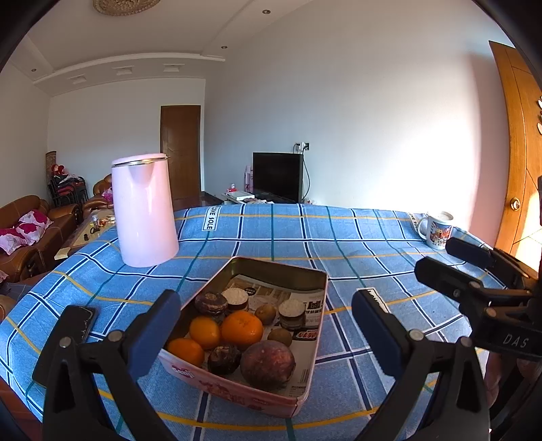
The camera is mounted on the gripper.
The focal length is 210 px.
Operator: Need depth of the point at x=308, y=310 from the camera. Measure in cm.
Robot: Around 26.8 cm.
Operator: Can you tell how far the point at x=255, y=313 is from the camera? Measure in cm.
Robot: It's 24.5 cm away.
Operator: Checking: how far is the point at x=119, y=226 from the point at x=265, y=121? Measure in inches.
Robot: roughly 91.6 in
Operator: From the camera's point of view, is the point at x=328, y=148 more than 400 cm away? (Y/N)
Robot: N
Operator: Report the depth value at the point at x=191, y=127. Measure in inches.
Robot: It's roughly 152.4 in from the lens.
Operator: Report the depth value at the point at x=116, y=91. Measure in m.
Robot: 2.558 m from the camera.
